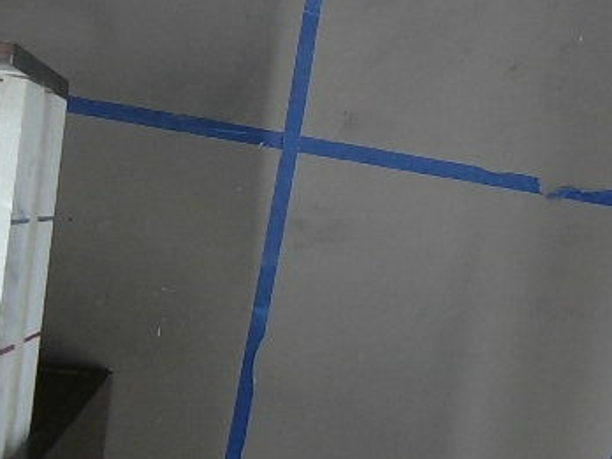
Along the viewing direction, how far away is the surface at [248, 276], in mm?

Approximately 493mm.

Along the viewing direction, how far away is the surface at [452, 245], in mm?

Approximately 494mm.

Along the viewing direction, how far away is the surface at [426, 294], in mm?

Approximately 497mm.

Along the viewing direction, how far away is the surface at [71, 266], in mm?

Approximately 490mm.

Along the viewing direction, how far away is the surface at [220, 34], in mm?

Approximately 479mm.

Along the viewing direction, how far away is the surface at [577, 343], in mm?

Approximately 502mm.

